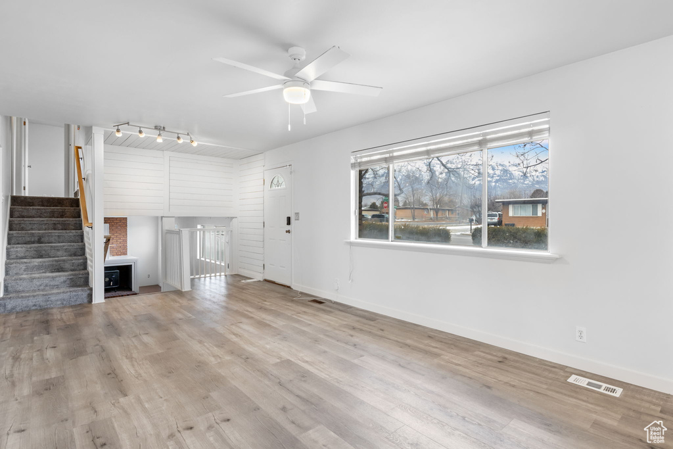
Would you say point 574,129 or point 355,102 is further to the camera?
point 355,102

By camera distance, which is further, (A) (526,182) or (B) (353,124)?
(B) (353,124)

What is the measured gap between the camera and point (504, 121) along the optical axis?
335 centimetres

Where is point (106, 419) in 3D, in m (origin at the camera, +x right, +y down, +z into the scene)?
(-1.43, 1.21, 2.13)

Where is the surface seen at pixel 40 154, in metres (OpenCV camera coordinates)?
(-6.67, -1.57, 7.73)

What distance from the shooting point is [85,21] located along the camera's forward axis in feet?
7.60

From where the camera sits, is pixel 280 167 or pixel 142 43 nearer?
pixel 142 43

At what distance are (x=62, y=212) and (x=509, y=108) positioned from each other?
7.30 m

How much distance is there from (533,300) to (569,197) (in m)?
0.97

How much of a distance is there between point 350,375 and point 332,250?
2.64 metres

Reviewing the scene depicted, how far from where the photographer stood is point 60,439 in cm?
193

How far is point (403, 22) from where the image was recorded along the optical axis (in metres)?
2.32

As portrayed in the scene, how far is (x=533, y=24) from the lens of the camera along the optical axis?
7.68 feet

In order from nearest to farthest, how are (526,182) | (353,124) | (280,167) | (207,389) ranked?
(207,389) < (526,182) < (353,124) < (280,167)

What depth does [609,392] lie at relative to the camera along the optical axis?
250 cm

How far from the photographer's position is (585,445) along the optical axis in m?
1.92

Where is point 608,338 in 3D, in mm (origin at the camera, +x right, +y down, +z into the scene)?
(2170, 913, 2738)

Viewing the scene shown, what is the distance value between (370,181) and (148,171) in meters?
4.51

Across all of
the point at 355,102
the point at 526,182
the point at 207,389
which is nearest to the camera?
the point at 207,389

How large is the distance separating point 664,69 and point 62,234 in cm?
779

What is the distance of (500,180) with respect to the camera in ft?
11.4

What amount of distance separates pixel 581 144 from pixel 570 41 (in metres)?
0.84

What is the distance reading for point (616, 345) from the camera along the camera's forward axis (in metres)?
2.70
